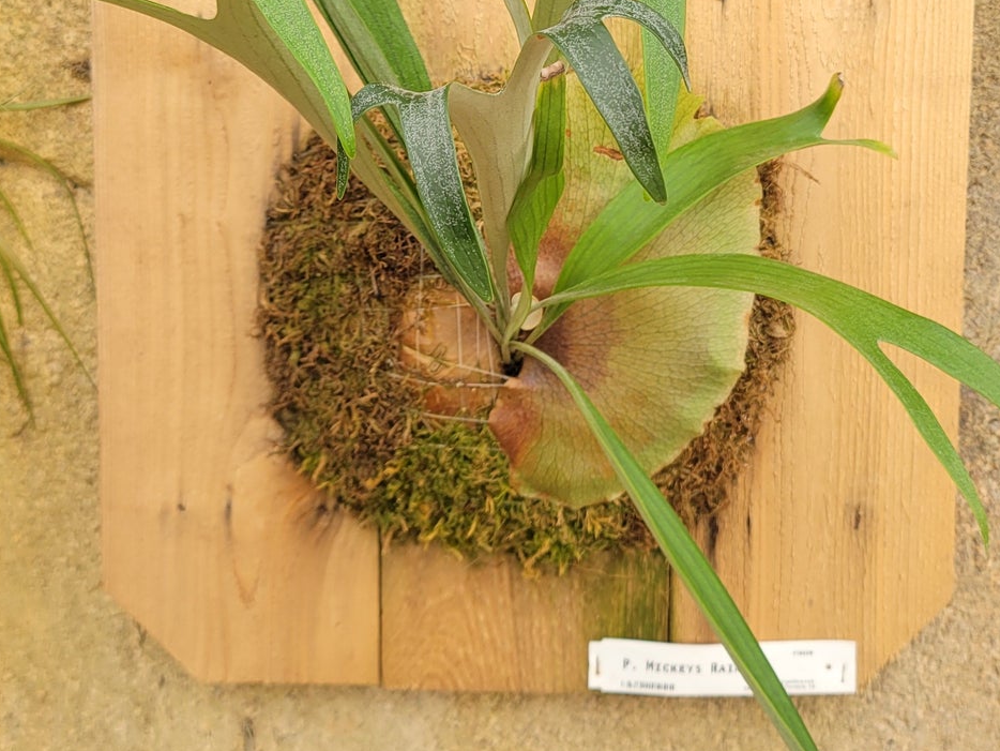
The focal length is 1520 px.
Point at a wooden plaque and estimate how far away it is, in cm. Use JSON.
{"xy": [751, 60], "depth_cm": 71.8}
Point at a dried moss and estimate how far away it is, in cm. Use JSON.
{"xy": [383, 399], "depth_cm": 71.2}
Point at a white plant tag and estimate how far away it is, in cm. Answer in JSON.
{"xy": [718, 667], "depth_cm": 72.4}
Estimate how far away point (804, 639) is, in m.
0.729
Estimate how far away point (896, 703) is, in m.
0.798
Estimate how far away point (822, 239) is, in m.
0.721
